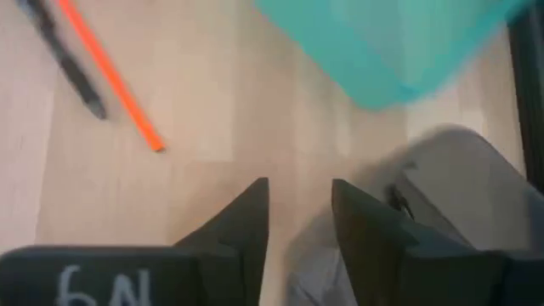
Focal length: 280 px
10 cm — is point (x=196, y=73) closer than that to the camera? no
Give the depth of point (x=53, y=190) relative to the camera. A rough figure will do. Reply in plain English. Approximately 20 cm.
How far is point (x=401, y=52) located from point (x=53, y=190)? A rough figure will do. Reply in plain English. Roughly 30 cm in a straight line.
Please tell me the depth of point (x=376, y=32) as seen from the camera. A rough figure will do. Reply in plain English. Roughly 24 cm from the viewpoint.
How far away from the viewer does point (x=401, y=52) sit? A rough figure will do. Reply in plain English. Point (x=401, y=52) sits about 24 cm away.
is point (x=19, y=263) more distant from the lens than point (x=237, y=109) no
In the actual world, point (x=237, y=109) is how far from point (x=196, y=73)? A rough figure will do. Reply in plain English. Roughly 4 cm.
